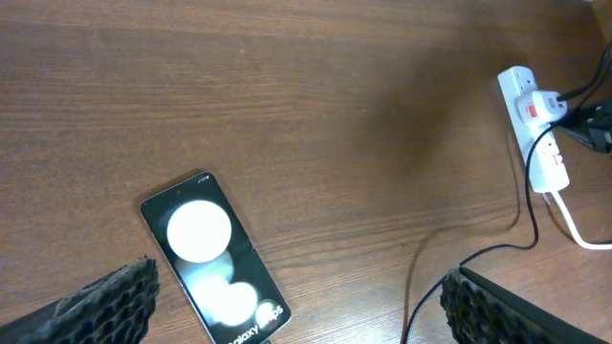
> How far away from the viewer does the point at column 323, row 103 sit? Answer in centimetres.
The camera is 37.7 centimetres from the point at column 323, row 103.
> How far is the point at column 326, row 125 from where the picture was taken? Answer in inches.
The point at column 326, row 125 sits about 14.6 inches away.
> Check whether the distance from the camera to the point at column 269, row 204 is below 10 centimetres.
No
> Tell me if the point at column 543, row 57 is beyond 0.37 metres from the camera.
Yes
